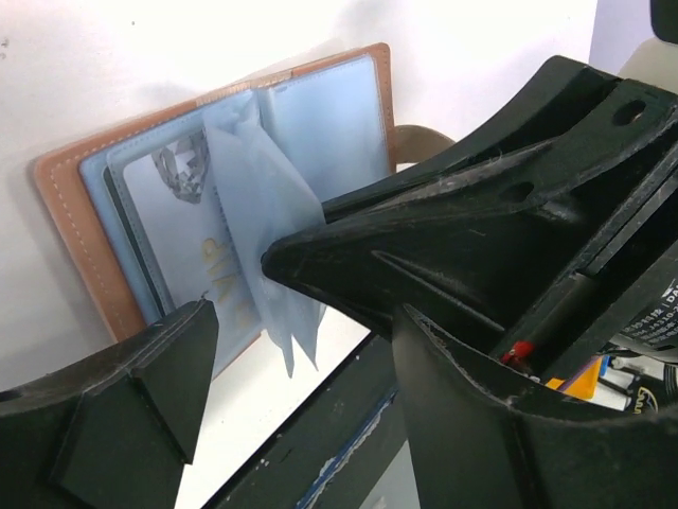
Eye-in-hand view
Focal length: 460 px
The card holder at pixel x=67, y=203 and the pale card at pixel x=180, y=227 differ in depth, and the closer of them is the card holder.
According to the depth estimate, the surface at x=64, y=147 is 12.5 centimeters from the camera.
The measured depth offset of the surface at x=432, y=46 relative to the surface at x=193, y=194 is 11.9 centimeters.
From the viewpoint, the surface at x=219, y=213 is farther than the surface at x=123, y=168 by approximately 3.1 centimeters.
